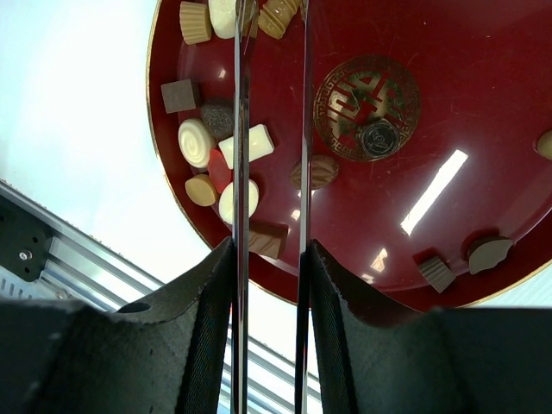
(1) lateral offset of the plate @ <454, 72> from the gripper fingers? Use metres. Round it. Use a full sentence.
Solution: The off-center distance of the plate @ <454, 72> from the gripper centerline is 0.11 metres to the right.
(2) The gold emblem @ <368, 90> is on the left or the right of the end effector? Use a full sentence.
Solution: Relative to my fingers, the gold emblem @ <368, 90> is on my right.
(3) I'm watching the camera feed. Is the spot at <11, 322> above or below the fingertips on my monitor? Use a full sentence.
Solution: The spot at <11, 322> appears below the fingertips in the picture.
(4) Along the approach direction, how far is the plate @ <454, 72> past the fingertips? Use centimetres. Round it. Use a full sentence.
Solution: The forward offset of the plate @ <454, 72> from the gripper's fingertips along the approach axis is 12 centimetres.
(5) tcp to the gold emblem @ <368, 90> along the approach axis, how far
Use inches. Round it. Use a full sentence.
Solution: The axial distance from the jaws to the gold emblem @ <368, 90> is 5 inches.
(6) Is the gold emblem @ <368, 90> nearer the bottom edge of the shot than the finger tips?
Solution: No.
